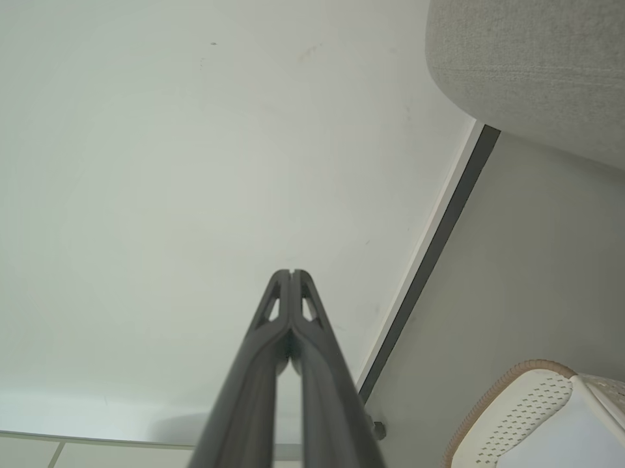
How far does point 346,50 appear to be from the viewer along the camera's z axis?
23.42 inches

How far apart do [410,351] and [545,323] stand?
419 mm

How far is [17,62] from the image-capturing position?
1.708ft

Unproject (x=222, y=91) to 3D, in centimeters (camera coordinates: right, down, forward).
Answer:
(-16.5, -26.1, 59.4)

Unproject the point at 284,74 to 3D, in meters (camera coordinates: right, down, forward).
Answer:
(-0.052, -0.290, 0.598)

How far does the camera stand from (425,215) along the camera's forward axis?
77.6 centimetres

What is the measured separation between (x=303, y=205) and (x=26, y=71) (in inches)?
21.97

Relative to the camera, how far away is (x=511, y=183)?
0.654 metres

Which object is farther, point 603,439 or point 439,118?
point 439,118

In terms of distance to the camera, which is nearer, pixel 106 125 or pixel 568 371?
pixel 568 371

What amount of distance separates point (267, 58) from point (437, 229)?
0.526 metres

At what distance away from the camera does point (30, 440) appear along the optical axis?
74.1 cm

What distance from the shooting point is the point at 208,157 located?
64.5 centimetres

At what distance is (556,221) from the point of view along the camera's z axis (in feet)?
1.787

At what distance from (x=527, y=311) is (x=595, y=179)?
234mm

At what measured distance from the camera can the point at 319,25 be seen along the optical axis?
0.571 meters

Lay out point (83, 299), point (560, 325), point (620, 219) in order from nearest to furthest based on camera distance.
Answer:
point (620, 219)
point (560, 325)
point (83, 299)
